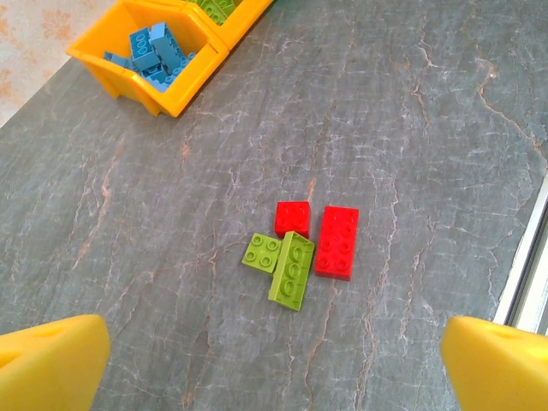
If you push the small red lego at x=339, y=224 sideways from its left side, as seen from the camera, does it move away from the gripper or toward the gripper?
away from the gripper
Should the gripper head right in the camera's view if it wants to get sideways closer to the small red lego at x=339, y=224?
yes
